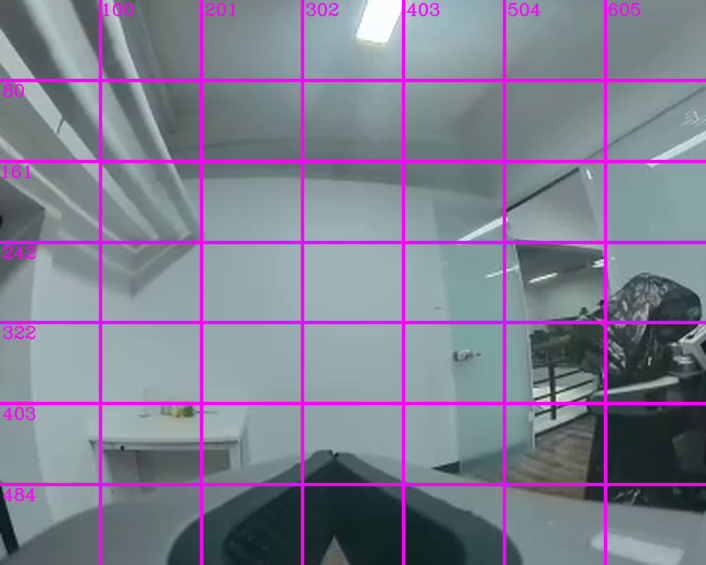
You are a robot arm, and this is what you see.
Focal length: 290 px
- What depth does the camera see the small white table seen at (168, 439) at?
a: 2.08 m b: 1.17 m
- b
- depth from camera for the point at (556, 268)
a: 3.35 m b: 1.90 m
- a
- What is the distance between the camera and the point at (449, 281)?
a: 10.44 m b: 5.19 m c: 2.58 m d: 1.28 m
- c
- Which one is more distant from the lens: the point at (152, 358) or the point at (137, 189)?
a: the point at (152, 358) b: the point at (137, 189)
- a
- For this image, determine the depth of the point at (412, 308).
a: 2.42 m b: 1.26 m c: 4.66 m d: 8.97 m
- a
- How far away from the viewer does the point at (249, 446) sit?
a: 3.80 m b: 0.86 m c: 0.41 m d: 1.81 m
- d
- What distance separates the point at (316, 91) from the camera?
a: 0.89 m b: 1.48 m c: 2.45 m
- c
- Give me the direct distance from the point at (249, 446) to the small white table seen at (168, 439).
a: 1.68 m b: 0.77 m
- b
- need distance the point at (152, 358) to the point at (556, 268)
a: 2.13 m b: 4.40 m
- b
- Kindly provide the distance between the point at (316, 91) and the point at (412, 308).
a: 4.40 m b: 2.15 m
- b
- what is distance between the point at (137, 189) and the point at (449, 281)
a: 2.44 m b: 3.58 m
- a
